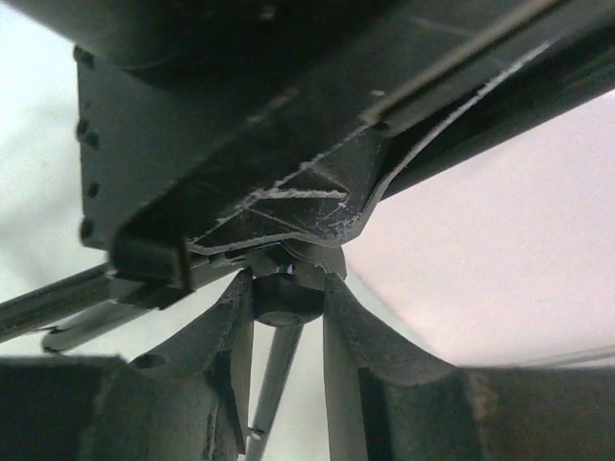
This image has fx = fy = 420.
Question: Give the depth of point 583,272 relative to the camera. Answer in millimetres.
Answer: It's about 578 mm away.

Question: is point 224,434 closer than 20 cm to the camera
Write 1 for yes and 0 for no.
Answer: 1

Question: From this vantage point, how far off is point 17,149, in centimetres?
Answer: Its depth is about 34 cm.

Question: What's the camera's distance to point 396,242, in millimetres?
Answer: About 614 mm.

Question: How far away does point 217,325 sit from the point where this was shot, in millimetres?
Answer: It's roughly 93 mm from the lens.

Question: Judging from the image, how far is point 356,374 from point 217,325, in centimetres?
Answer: About 4 cm, straight-line.

